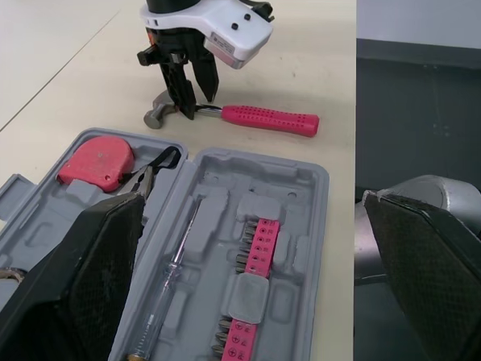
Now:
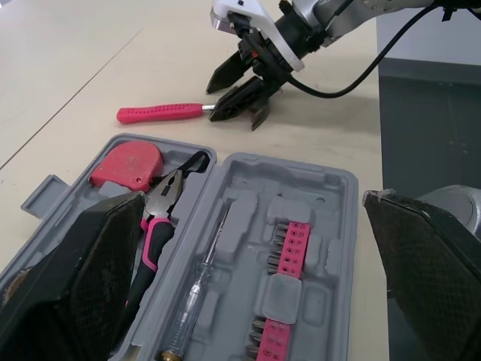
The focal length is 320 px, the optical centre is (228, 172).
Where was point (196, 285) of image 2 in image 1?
[164, 286]
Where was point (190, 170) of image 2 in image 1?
[161, 166]
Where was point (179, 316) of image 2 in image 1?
[145, 318]
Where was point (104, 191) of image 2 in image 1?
[72, 189]
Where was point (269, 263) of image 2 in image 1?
[237, 262]
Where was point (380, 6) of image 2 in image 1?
moved
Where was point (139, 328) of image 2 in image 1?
hidden
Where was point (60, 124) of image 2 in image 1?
[28, 118]
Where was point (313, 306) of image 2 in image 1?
[280, 304]
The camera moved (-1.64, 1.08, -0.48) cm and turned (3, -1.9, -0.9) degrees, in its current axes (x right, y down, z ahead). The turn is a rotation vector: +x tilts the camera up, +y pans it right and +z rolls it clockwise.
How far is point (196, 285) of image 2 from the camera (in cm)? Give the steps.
In image 1: (164, 286)
Lens distortion: small
With the camera's turn undone = (164, 286) rotated by (-3, 1.9, 0.9) degrees = (172, 304)
Disparity in x = 172 - 196 = -24 px
Pixels from centre = 172 - 228 = -56 px
Depth = (focal length * move right - pixels from centre * move ahead) / disparity = (320 * (-1.64) - (-56) * (-0.48)) / (-24) = (-524.8 - 26.88) / (-24) = -551.68 / (-24) = 23.0 cm
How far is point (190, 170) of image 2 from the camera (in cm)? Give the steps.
In image 1: (161, 166)
Lens distortion: small
With the camera's turn undone = (161, 166) rotated by (-3, 1.9, 0.9) degrees = (172, 182)
Disparity in x = 172 - 190 = -18 px
Pixels from centre = 172 - 228 = -56 px
Depth = (focal length * move right - pixels from centre * move ahead) / disparity = (320 * (-1.64) - (-56) * (-0.48)) / (-18) = (-524.8 - 26.88) / (-18) = -551.68 / (-18) = 30.6 cm
